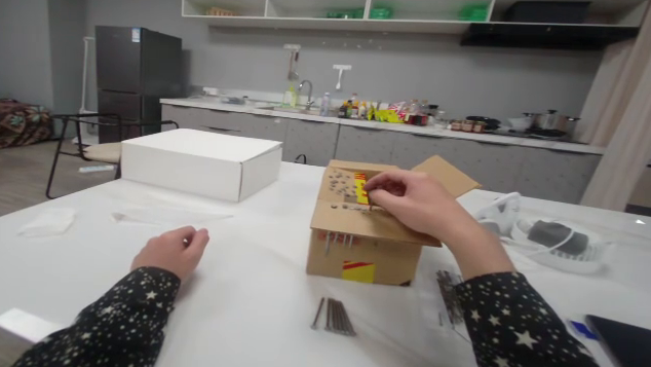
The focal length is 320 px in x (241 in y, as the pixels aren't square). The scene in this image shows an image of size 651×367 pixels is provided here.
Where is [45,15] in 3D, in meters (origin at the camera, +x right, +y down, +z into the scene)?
(-2.978, -2.329, 2.865)

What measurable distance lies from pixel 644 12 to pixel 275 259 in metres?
2.699

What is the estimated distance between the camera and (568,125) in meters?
2.458

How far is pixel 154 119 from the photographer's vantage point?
3034 mm

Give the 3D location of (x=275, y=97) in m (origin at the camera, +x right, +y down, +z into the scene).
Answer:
(-0.479, -1.088, 2.899)

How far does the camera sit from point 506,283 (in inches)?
11.85

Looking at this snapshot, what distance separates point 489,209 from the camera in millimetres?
747

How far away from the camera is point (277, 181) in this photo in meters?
0.979

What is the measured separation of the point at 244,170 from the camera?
28.24 inches

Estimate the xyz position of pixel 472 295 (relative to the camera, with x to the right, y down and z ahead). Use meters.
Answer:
(0.124, 0.122, 0.315)

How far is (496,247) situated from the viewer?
0.324 m

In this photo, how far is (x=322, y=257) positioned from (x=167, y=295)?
0.666 ft

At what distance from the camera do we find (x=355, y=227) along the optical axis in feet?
1.326

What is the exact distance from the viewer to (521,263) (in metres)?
0.637
